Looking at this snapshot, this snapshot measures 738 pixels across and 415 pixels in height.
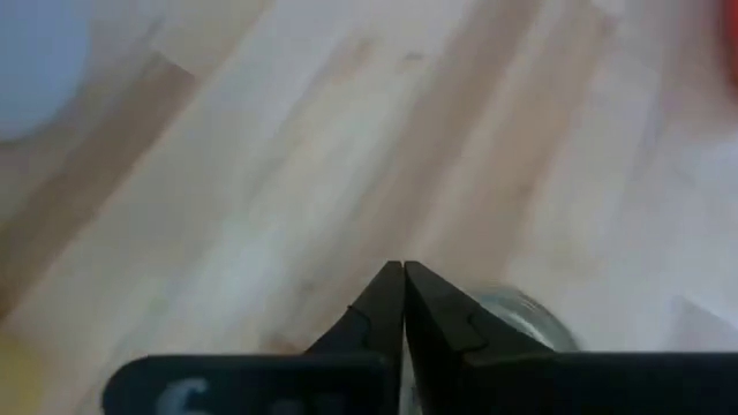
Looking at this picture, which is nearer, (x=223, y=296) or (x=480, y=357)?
(x=480, y=357)

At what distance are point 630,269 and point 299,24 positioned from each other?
0.710 feet

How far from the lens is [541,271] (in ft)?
0.60

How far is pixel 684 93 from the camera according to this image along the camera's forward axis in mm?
224

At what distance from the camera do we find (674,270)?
19.4cm

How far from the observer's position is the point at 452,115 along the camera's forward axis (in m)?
0.20

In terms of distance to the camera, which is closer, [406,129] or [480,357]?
[480,357]

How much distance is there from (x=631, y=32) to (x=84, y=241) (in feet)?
1.05

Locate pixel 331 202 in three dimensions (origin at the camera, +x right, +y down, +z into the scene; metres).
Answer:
(-0.019, -0.004, 0.179)

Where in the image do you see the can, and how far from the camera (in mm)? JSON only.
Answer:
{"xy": [525, 314], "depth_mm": 177}

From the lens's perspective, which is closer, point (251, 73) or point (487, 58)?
point (251, 73)

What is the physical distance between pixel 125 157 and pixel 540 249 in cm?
20.4

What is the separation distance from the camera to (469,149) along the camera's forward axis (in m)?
0.20

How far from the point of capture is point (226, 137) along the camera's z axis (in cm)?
18.0

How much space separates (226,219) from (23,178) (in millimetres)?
89

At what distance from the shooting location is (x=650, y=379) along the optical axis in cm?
3.5

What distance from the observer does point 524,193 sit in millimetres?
193

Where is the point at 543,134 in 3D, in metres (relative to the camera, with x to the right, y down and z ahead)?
(0.094, -0.042, 0.204)
